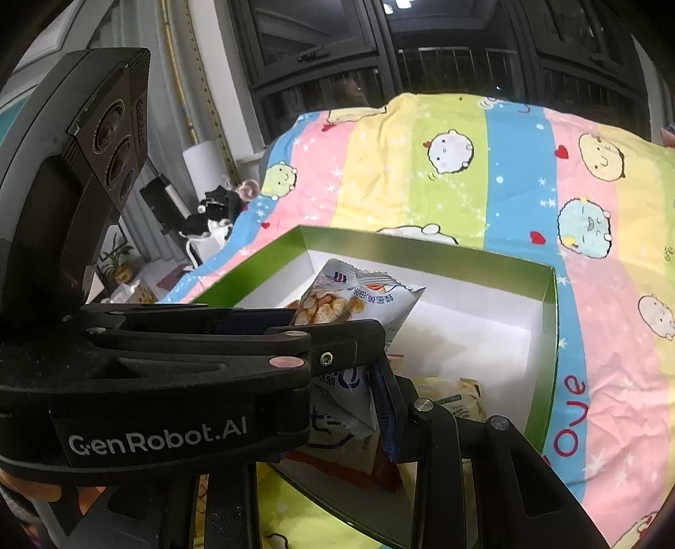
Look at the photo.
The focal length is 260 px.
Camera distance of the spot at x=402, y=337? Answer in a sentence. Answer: The depth is 0.22 meters.
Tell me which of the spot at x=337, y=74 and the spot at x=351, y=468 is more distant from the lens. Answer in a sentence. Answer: The spot at x=337, y=74 is further away.
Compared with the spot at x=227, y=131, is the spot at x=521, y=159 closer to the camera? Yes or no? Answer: yes
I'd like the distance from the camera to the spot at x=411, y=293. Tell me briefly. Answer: About 0.11 meters.
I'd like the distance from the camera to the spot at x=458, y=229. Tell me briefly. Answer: Depth: 0.34 meters.
